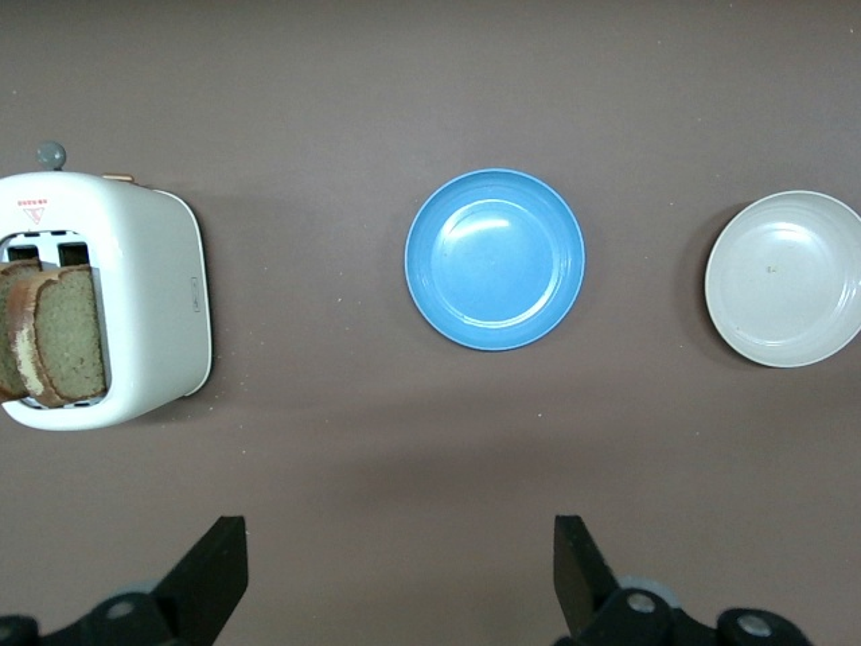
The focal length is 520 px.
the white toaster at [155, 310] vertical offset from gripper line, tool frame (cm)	up: 5.2
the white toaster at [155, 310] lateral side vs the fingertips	left
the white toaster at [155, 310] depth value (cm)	47.4
